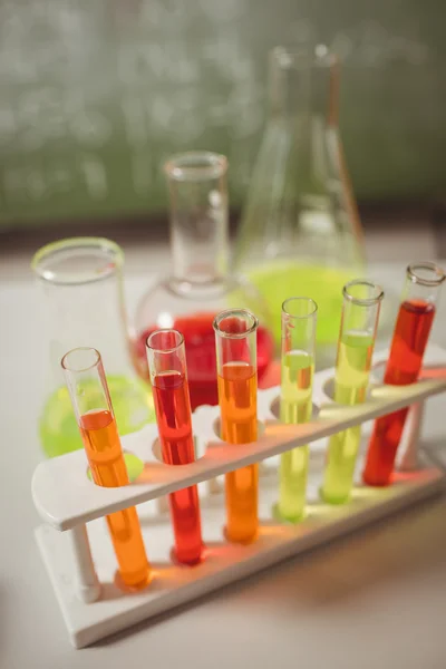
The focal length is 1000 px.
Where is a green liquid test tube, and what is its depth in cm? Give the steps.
Pixel: (350, 383)
Edges: (335, 503), (364, 282)
Size in pixels = sqrt((364 - 335)^2 + (503 - 282)^2) = 223 px
Actual size: about 11.9 cm
Distance = focal length * actual size / size in pixels = 1000 * 11.9 / 223 = 53.4 cm
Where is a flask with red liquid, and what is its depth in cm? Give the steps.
Pixel: (199, 274)
Edges: (196, 152), (199, 404)
Size in pixels = sqrt((199 - 196)^2 + (404 - 152)^2) = 252 px
Actual size: about 16.3 cm
Distance = focal length * actual size / size in pixels = 1000 * 16.3 / 252 = 64.7 cm
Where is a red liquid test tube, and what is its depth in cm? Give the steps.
Pixel: (175, 435)
Edges: (164, 330), (191, 564)
Size in pixels = sqrt((191 - 164)^2 + (564 - 330)^2) = 236 px
Actual size: about 11.8 cm
Distance = focal length * actual size / size in pixels = 1000 * 11.8 / 236 = 50.0 cm
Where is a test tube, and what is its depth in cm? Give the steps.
Pixel: (106, 457)
Edges: (77, 348), (139, 587)
Size in pixels = sqrt((139 - 77)^2 + (587 - 348)^2) = 247 px
Actual size: about 12.2 cm
Distance = focal length * actual size / size in pixels = 1000 * 12.2 / 247 = 49.4 cm
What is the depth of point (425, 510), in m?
0.599
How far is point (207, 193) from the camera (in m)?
0.640
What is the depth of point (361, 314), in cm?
52.2
